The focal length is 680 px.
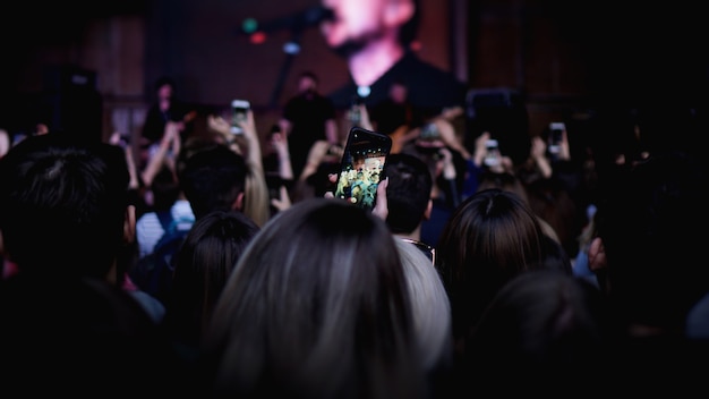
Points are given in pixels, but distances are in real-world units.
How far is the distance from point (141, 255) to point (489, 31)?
23.4ft

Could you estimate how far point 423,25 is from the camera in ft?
29.7

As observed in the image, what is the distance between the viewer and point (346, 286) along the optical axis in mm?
1270

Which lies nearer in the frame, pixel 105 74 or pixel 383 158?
pixel 383 158

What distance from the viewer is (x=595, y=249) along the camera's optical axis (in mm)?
2279

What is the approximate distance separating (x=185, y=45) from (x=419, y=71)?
3.06 m

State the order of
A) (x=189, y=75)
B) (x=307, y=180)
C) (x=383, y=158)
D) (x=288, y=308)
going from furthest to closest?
(x=189, y=75) > (x=307, y=180) > (x=383, y=158) > (x=288, y=308)

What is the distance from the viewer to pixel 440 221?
3.54 meters

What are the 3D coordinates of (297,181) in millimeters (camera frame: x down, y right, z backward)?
(-110, -360, -4277)

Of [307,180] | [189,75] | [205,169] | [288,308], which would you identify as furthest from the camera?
[189,75]

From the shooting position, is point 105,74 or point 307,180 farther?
point 105,74

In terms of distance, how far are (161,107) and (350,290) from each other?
6.80m

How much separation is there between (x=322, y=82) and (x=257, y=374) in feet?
26.0

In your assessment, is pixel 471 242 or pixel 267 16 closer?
pixel 471 242

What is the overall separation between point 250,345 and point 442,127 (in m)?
5.05

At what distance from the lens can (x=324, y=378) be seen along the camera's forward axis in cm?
120

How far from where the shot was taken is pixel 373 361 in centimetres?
123

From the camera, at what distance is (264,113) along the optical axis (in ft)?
29.5

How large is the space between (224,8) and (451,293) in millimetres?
7278

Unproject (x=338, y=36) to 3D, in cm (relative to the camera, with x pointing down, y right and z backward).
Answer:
(-214, -22, -896)

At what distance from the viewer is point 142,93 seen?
8891 millimetres

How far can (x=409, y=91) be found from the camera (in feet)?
29.6

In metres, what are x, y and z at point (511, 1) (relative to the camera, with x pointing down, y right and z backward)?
(-2.73, 2.16, -9.38)
